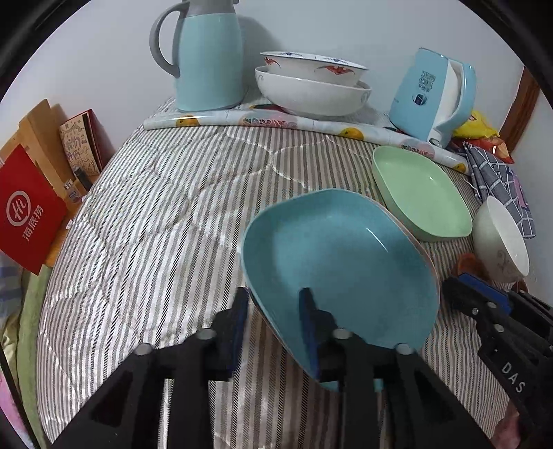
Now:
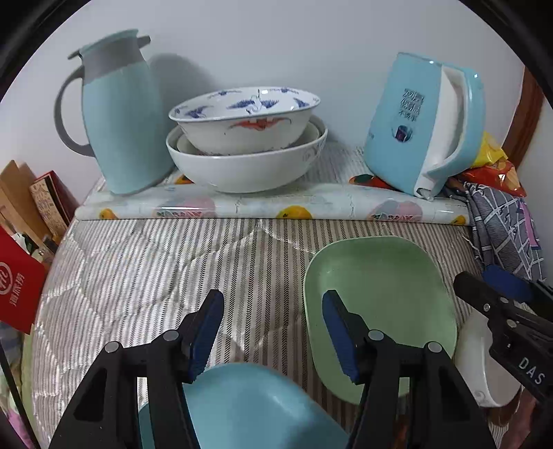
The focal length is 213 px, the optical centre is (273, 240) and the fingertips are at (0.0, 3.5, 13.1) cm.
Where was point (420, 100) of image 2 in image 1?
[432, 79]
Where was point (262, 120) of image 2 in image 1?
[340, 68]
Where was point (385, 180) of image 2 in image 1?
[406, 132]
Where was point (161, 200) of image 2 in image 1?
[246, 111]
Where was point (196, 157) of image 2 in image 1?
[292, 78]
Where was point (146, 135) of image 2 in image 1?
[228, 69]
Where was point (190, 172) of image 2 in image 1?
[276, 93]
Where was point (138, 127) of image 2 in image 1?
[226, 60]
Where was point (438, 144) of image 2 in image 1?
[444, 108]
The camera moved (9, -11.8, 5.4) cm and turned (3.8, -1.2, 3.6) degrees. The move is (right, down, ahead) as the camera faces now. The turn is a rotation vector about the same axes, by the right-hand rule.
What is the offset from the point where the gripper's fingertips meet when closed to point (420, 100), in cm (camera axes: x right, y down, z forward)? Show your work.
Match in image 1: (432, 79)
Lens distortion: too large to triangulate
Depth by eye ≈ 16.5 cm
Right of the camera ≈ 17.6 cm
Down from the camera ≈ -16.6 cm
From the fingertips = (right, down, depth) − fingertips = (17.6, -16.6, 16.5) − (0.0, 3.5, 13.1) = (17.6, -20.1, 3.4) cm
Would closing now pinch that exact spot? no
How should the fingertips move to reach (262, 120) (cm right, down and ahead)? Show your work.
Match in image 1: (340, 68)
Lens distortion: too large to triangulate
Depth by eye ≈ 16.3 cm
Right of the camera ≈ -1.0 cm
Down from the camera ≈ -10.3 cm
From the fingertips = (right, down, depth) − fingertips = (-1.0, -10.3, 16.3) − (0.0, 3.5, 13.1) = (-1.0, -13.8, 3.2) cm
Would closing now pinch that exact spot? no
